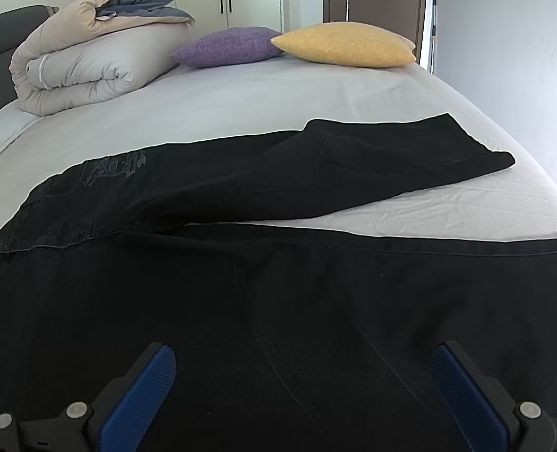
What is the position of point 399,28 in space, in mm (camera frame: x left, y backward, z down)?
(-1014, -2255, -1787)

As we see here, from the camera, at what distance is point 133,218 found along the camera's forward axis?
0.30 m

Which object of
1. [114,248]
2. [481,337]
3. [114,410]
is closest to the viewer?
[114,410]

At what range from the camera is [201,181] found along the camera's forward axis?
36.1 centimetres

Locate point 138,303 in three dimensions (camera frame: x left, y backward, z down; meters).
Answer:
(0.113, -0.229, 0.059)

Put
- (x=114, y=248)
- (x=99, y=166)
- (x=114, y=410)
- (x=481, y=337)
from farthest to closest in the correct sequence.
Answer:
(x=99, y=166) → (x=114, y=248) → (x=481, y=337) → (x=114, y=410)

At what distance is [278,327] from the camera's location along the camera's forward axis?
0.20 m

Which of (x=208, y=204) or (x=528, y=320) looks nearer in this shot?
(x=528, y=320)

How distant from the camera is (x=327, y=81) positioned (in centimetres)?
70.1

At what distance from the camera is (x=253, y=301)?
223 millimetres

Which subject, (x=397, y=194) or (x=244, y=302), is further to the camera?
(x=397, y=194)

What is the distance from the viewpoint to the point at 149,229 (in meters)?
0.29

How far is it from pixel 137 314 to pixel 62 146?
65.5 cm

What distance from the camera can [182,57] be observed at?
0.93 m

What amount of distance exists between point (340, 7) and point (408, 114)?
7.706 ft

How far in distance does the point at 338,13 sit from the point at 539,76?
177.6 cm

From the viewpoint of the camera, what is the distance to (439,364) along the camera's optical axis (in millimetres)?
92

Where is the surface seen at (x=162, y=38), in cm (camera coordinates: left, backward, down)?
(42.0, -92.1, -66.5)

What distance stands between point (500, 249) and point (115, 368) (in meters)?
0.33

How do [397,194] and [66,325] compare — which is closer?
[66,325]

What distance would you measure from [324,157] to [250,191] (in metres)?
0.10

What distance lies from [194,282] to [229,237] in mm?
57

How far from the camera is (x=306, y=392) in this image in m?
0.17
